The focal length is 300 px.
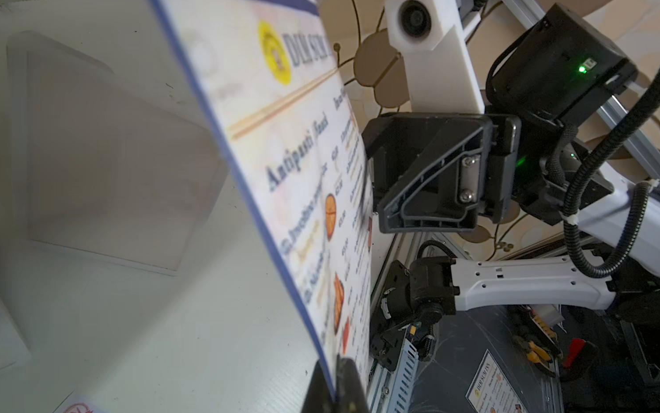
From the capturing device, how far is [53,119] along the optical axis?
24.4 cm

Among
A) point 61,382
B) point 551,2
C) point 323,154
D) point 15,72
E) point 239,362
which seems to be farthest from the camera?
point 551,2

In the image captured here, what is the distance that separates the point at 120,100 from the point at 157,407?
0.294 metres

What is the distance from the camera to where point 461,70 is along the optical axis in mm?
187

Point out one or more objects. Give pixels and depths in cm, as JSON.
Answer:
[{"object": "narrow rack", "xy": [106, 162], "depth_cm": 27.4}]

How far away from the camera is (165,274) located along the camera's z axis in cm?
38.2

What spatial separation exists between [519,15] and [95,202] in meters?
0.649

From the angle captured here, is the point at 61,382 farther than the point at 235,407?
No

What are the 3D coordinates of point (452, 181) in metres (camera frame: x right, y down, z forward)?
(0.079, -0.015, 0.187)

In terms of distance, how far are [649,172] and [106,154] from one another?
822mm

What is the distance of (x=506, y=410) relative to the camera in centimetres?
60.4

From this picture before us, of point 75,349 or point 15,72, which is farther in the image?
point 75,349

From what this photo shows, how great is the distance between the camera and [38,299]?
1.017 feet

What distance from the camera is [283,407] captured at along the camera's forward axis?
0.387 metres

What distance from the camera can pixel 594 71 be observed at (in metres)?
0.199

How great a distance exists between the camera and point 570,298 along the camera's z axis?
0.415 meters

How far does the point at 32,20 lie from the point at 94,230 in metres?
0.358

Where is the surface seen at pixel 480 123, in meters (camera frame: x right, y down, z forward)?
(0.092, -0.048, 0.178)
